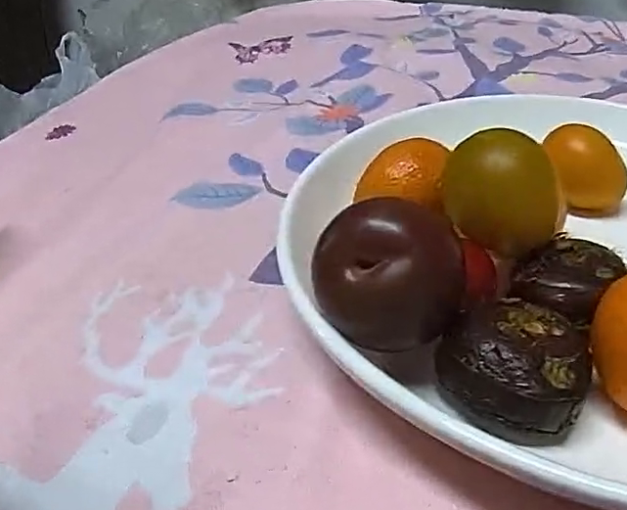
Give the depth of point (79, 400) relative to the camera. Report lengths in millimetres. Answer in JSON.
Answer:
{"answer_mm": 197}
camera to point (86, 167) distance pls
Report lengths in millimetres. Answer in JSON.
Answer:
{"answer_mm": 371}
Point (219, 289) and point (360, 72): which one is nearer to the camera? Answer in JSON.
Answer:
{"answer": "point (219, 289)"}
